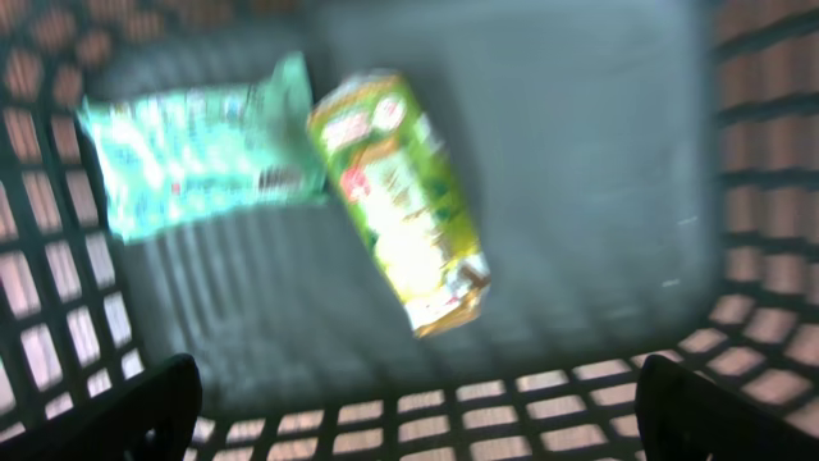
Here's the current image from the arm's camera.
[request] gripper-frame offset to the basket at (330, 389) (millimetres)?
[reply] Left: 51 mm, down: 135 mm and forward: 123 mm
